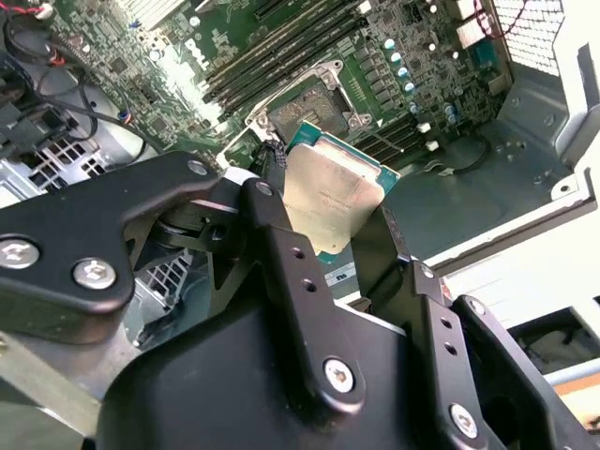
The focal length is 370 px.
whats closer to the camera the point at (450, 313) or the point at (475, 421)
The point at (475, 421).
Distance from the point at (223, 162) to the point at (506, 318)?
17.3 inches.
Would you say the point at (506, 318) sits under 10 inches away from the camera? Return a boolean.
False
